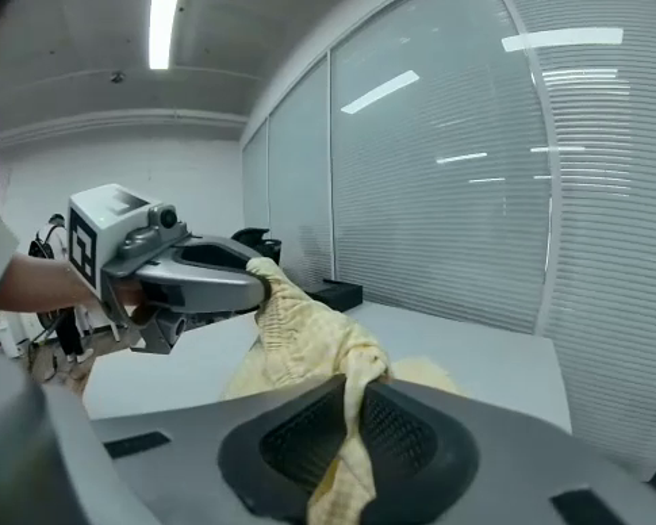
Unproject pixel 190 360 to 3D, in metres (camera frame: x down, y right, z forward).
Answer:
(0.255, -0.377, 0.475)

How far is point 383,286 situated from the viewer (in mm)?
960

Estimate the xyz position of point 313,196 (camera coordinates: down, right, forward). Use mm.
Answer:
(-443, -106, 1362)

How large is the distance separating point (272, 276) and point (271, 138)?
7.138ft

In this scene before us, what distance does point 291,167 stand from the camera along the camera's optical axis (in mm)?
1572

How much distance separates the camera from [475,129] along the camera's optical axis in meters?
0.521

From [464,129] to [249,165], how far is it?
256.1 cm

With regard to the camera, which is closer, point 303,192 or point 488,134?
point 488,134

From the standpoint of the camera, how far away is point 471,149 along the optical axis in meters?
0.549

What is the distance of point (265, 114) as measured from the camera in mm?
1913

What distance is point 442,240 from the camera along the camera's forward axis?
0.689 metres

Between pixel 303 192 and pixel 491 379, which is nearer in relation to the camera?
pixel 491 379

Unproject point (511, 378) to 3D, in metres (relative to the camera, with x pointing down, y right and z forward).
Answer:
(0.246, 0.378, 0.288)

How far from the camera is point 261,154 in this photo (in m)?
2.108

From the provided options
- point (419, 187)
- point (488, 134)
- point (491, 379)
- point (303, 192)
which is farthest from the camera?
point (303, 192)

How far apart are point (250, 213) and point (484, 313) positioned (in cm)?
264.5

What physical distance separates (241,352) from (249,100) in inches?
126.15

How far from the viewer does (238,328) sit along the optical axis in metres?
0.674

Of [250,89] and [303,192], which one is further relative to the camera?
[250,89]

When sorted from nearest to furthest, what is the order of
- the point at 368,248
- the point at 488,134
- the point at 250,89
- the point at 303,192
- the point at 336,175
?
the point at 488,134 < the point at 368,248 < the point at 336,175 < the point at 303,192 < the point at 250,89

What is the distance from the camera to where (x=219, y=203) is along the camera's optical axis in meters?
2.715

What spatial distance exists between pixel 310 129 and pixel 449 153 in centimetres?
104.3

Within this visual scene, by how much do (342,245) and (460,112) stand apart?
2.815 ft
